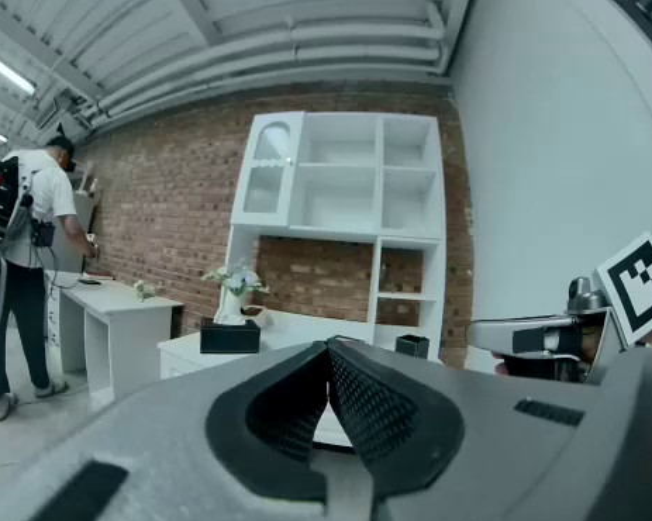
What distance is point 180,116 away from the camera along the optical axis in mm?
1461

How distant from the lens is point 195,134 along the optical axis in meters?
1.409

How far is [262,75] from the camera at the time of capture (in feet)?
3.980

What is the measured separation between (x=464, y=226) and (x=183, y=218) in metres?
1.880

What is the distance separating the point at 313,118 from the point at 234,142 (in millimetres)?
732

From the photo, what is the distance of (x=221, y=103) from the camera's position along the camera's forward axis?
1409mm

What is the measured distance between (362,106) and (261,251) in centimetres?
121.5

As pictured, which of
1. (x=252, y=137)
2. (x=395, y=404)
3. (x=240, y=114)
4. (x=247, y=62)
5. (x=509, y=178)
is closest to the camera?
(x=395, y=404)

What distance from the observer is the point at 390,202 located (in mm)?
1095

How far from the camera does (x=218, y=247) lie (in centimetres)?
129.2

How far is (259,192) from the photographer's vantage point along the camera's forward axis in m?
0.951

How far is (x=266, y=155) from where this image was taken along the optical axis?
959 mm

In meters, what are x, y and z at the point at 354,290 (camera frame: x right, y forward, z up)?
(0.155, 1.165, -0.167)

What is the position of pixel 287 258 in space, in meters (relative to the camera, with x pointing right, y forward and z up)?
(-0.221, 1.224, 0.011)

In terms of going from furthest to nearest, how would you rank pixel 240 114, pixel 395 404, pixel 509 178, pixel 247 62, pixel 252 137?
1. pixel 240 114
2. pixel 247 62
3. pixel 252 137
4. pixel 509 178
5. pixel 395 404

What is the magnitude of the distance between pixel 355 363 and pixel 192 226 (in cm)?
159.5

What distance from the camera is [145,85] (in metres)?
1.203

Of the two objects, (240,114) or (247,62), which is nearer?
(247,62)

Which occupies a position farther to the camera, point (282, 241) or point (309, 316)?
point (282, 241)

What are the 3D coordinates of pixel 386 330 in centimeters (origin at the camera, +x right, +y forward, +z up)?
(30.8, 105.9, -36.0)

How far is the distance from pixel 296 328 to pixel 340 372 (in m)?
1.062

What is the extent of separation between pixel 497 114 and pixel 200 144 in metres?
2.008

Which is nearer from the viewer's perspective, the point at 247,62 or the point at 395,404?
the point at 395,404
